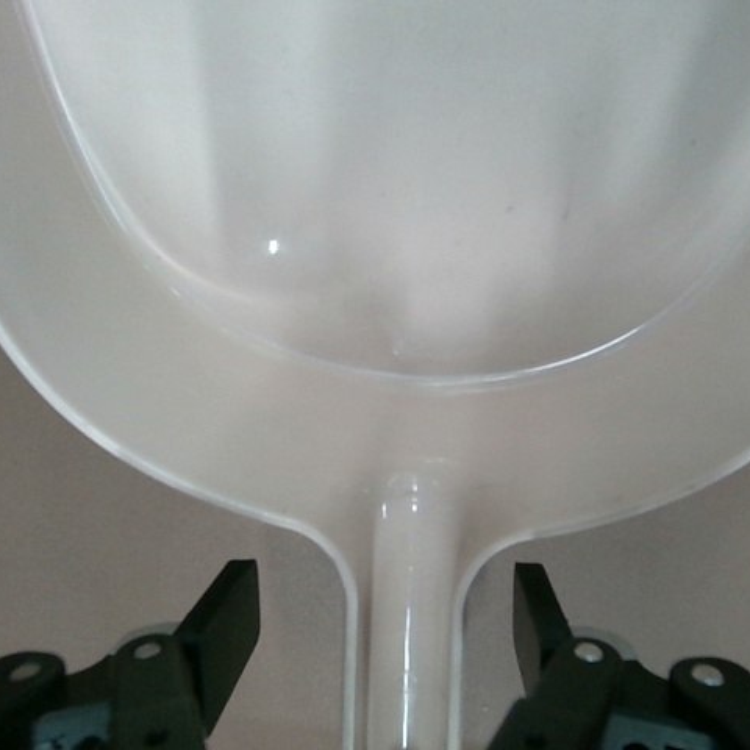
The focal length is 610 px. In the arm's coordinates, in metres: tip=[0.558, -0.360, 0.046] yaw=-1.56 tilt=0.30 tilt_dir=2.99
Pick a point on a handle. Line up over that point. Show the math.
Handle: pixel (410, 657)
Where the gripper would land: (384, 610)
Error right in the image ≈ 0.009 m
Error up in the image ≈ 0.004 m
Image right, in the arm's axes = (cos(yaw), sin(yaw)) = (cos(-1.56), sin(-1.56)) = (0.011, -1.000)
Image up, in the arm's axes = (-sin(yaw), cos(yaw)) = (1.000, 0.011)
Move = error right · image right + error up · image up = 0.009 · (0.011, -1.000) + 0.004 · (1.000, 0.011) = (0.004, -0.009) m
Target = tip + move = (0.558, -0.360) + (0.004, -0.009) = (0.562, -0.369) m
Distance to move = √(0.004² + (-0.009)²) = 0.010 m
Already lined up (within 0.02 m)? 0.010 < 0.02, so yes
